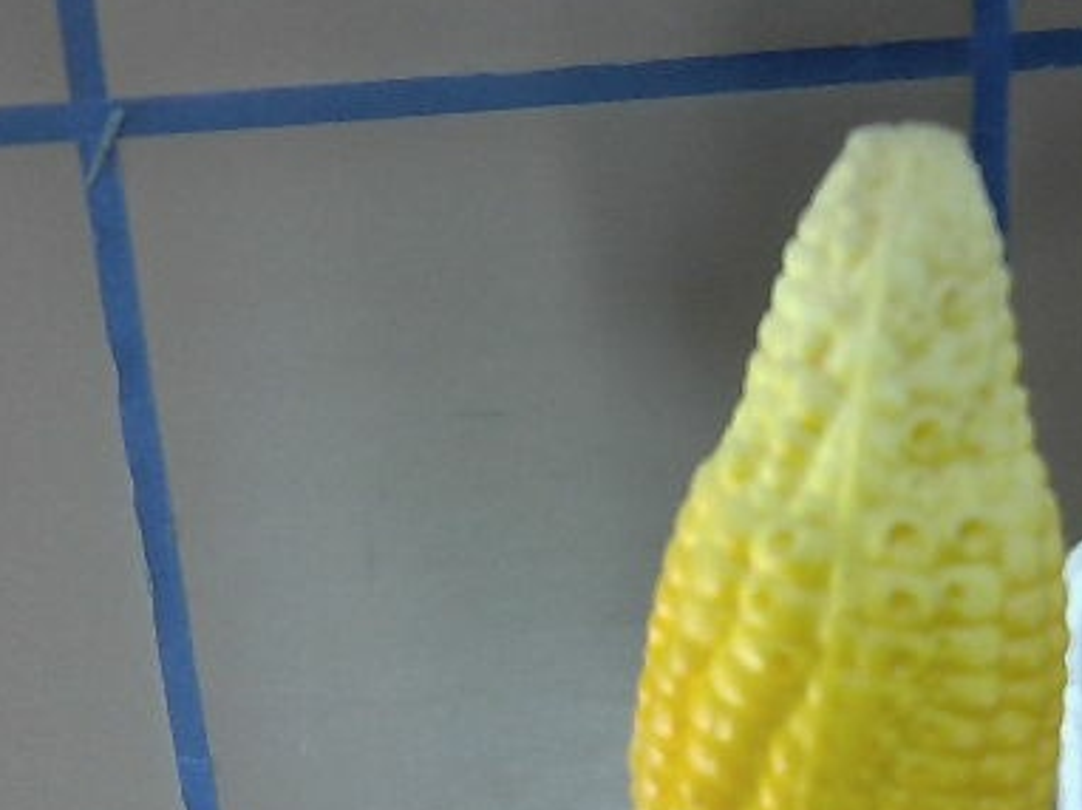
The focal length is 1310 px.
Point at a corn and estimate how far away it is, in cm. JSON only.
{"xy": [856, 644], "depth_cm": 11.9}
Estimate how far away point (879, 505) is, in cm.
11.8
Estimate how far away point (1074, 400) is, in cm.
38.2
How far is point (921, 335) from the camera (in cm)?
11.8
